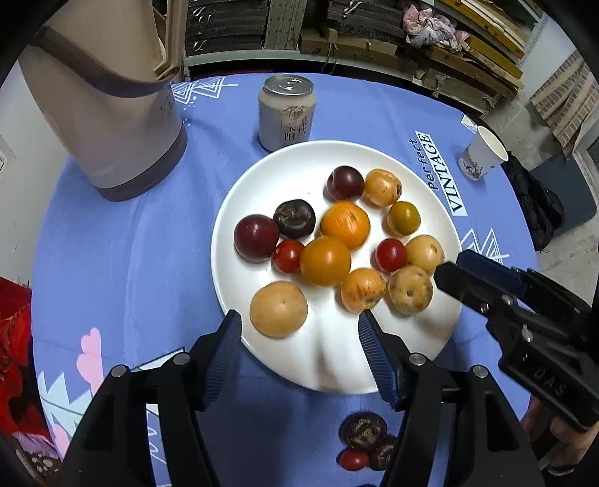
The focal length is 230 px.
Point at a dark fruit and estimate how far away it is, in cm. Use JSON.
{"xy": [257, 232], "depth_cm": 18.1}
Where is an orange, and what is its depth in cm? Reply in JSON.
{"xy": [346, 222], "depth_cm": 19.3}
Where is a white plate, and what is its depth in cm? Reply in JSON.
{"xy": [323, 356], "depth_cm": 18.7}
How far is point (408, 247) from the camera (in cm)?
21.0
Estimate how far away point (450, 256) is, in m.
0.219
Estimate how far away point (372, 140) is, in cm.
29.7
